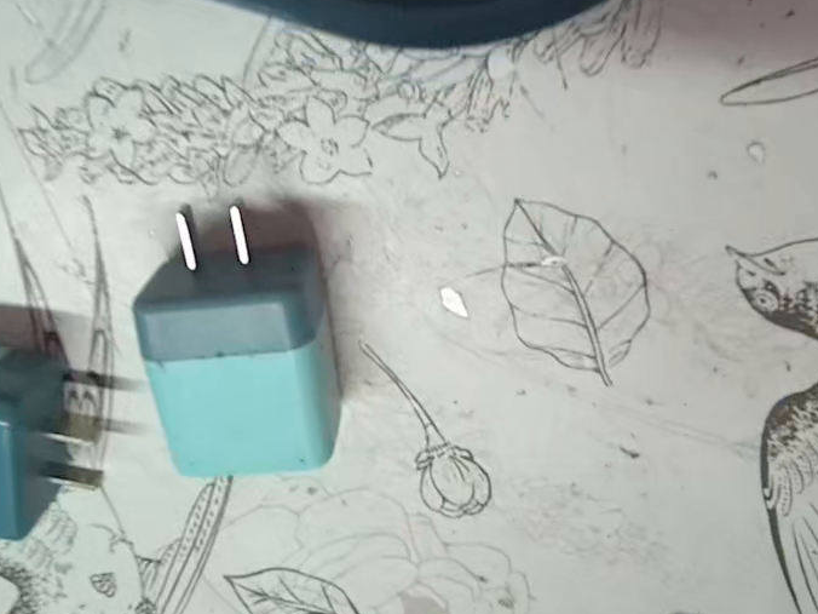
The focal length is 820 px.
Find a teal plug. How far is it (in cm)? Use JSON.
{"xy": [228, 317], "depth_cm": 18.2}
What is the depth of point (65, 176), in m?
0.207
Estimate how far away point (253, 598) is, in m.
0.240
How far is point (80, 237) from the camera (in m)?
0.212
